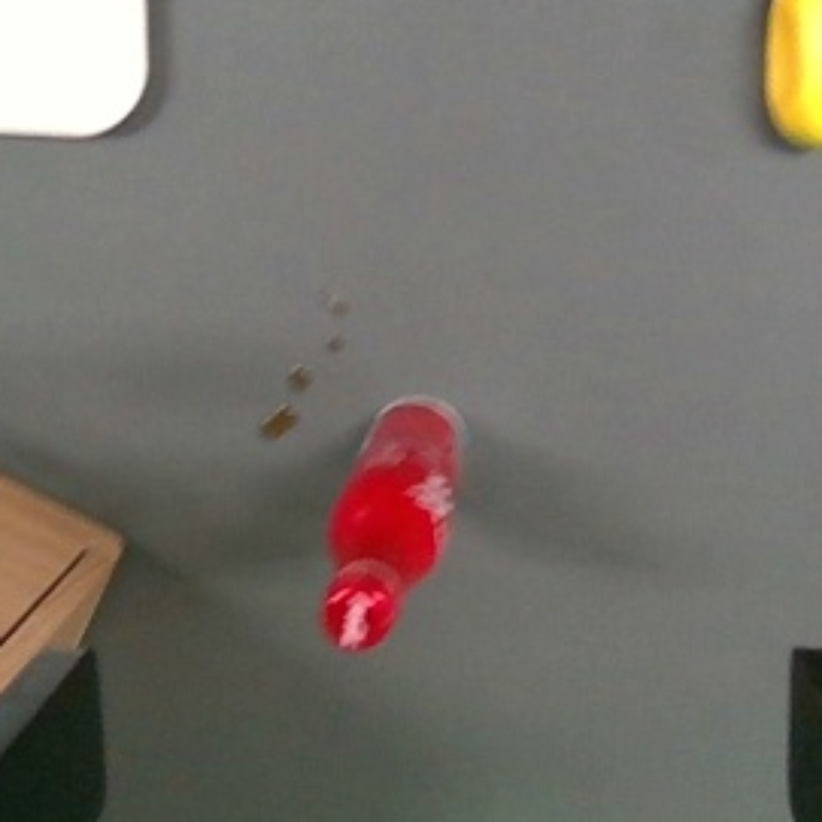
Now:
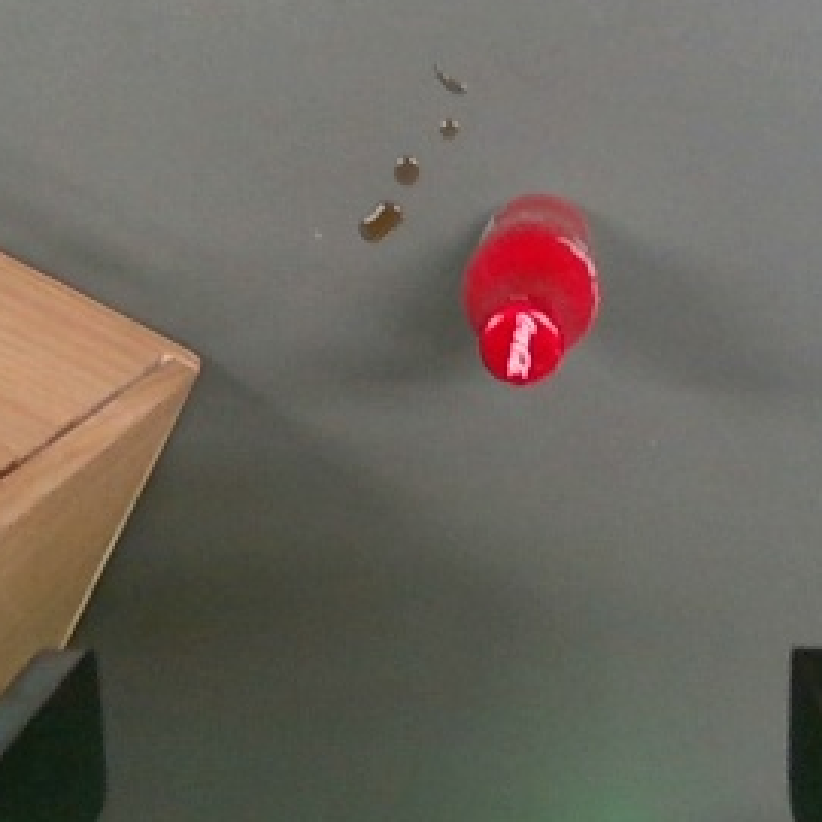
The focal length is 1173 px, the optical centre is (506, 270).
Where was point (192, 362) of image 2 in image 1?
[114, 547]
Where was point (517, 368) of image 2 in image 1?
[350, 639]
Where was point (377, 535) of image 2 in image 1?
[283, 689]
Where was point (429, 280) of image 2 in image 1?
[321, 473]
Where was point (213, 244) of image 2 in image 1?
[130, 442]
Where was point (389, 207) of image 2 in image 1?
[284, 410]
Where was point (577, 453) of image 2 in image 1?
[457, 619]
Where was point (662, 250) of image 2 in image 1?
[526, 447]
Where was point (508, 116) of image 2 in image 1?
[386, 334]
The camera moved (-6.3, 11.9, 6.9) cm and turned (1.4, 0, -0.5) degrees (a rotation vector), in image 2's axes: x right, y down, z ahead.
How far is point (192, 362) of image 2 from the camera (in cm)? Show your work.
Same point in image 1: (114, 547)
Lens distortion: small
Without the rotation = (114, 547) rotated by (-1.4, 0, 0.5) degrees = (109, 574)
Shift in y = 574 - 362 = 212 px
Pixels from centre = 574 - 270 = 304 px
Depth = (focal length · move down - pixels from centre · move ahead) / shift = (1173 · 11.9 - 304 · 6.9) / 212 = (13958.7 - 2097.6) / 212 = 11861.1 / 212 = 55.9 cm
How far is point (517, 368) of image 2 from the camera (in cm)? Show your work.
Same point in image 1: (350, 639)
Lens distortion: small
Without the rotation = (350, 639) rotated by (-1.4, 0, 0.5) degrees = (345, 669)
Shift in y = 669 - 368 = 301 px
Pixels from centre = 669 - 270 = 399 px
Depth = (focal length · move down - pixels from centre · move ahead) / shift = (1173 · 11.9 - 399 · 6.9) / 301 = (13958.7 - 2753.1) / 301 = 11205.6 / 301 = 37.2 cm
